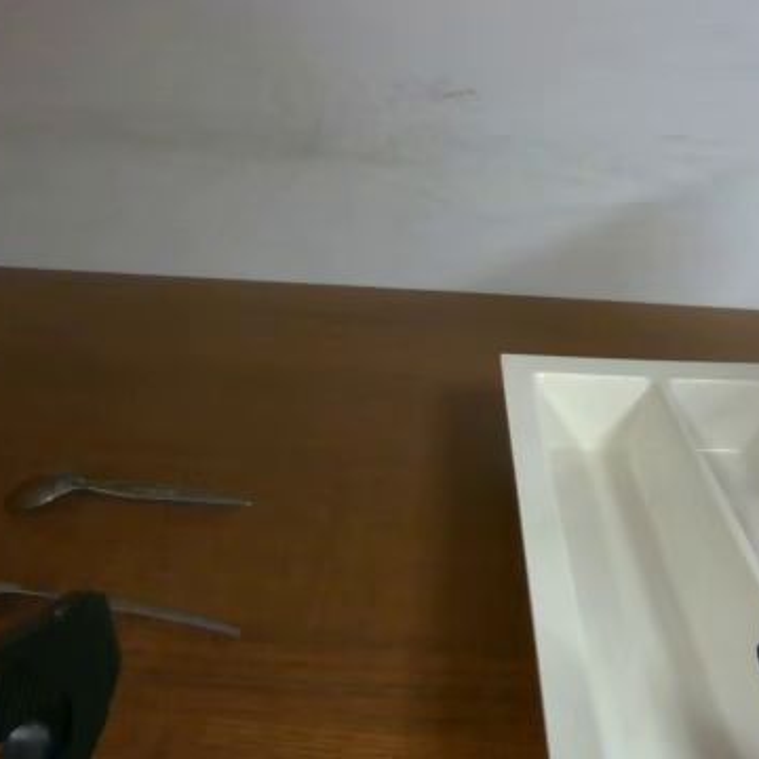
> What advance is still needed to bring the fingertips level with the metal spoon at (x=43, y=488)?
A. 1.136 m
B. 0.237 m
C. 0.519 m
B.
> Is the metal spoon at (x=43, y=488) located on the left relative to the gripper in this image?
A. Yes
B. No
A.
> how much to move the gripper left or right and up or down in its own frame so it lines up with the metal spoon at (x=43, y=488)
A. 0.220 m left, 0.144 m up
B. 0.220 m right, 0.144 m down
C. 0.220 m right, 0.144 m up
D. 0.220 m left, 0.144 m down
D.
